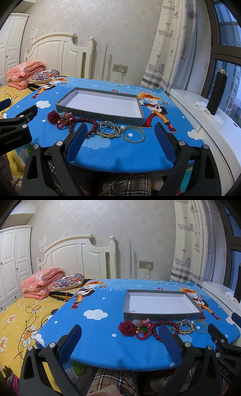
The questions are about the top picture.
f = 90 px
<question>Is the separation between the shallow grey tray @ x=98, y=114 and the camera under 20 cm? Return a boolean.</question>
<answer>False</answer>
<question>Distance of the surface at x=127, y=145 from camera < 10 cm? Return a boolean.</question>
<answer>False</answer>
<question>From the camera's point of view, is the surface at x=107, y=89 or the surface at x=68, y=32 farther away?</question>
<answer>The surface at x=68, y=32.</answer>
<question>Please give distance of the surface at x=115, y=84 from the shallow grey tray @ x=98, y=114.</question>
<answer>39.7 cm.</answer>
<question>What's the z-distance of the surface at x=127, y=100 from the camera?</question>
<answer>42.2 cm.</answer>
